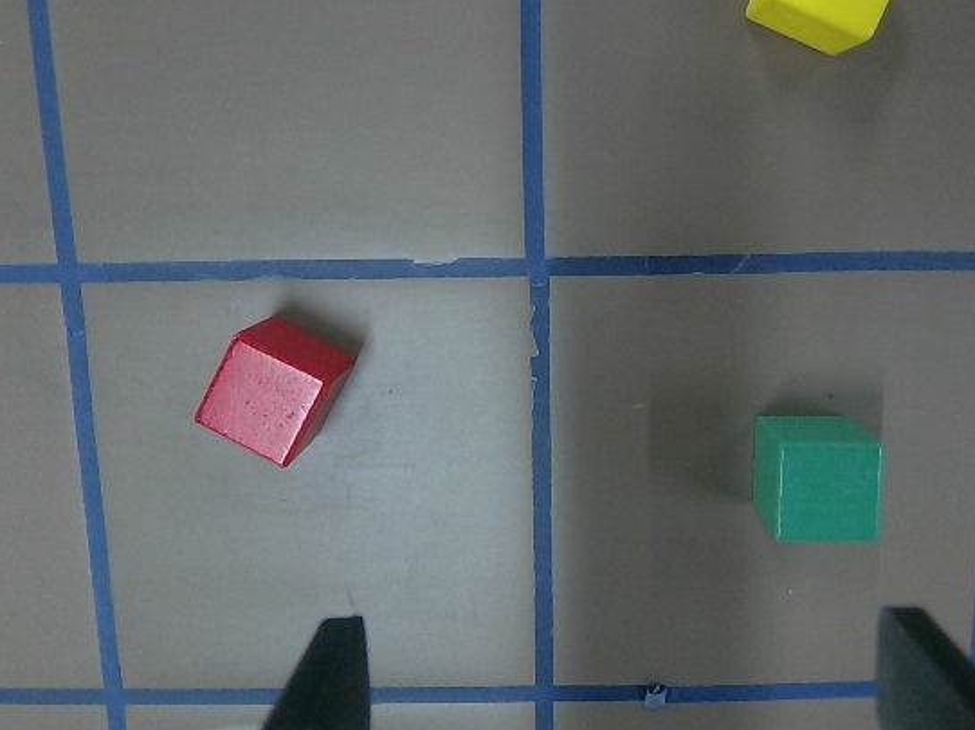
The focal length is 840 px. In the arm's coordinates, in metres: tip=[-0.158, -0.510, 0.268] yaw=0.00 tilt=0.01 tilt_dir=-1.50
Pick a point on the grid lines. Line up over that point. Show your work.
Grid lines: at (536, 112)
Spot straight below the gripper: (578, 374)
Error right in the picture ~ -0.018 m
Error up in the picture ~ 0.133 m
Picture right, in the arm's axes = (cos(yaw), sin(yaw)) = (cos(0.00), sin(0.00)) = (1.000, 0.000)
Picture up, in the arm's axes = (-sin(yaw), cos(yaw)) = (0.000, 1.000)
Move = error right * picture right + error up * picture up = -0.018 * (1.000, 0.000) + 0.133 * (0.000, 1.000) = (-0.018, 0.133) m
Target = tip + move = (-0.158, -0.510) + (-0.018, 0.133) = (-0.176, -0.377) m
Length of the move = sqrt((-0.018)**2 + 0.133**2) = 0.134 m
Lined up already (within 0.02 m)? 0.134 >= 0.02, so no
